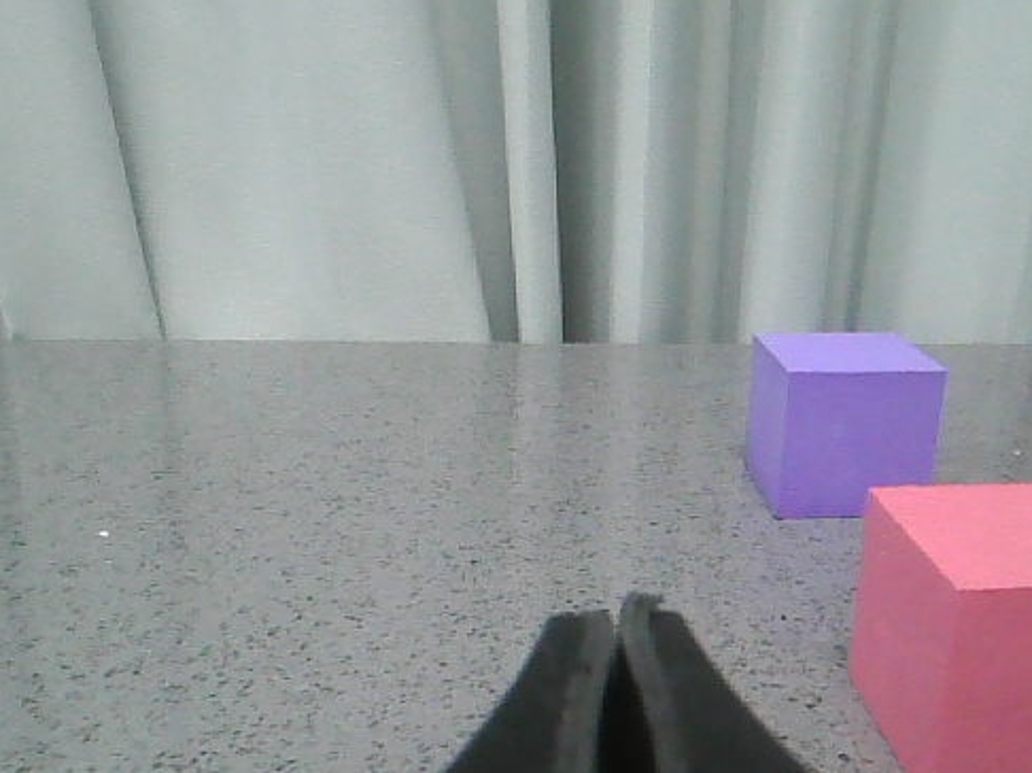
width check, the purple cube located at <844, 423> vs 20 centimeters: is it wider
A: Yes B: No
B: No
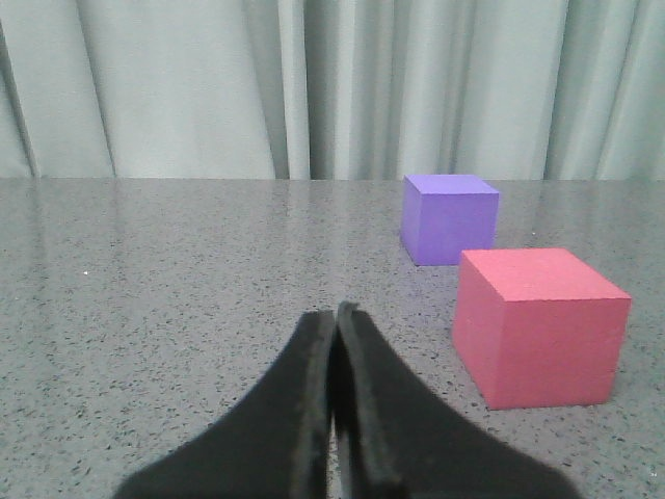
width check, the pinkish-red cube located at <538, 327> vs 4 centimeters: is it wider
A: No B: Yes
B: Yes
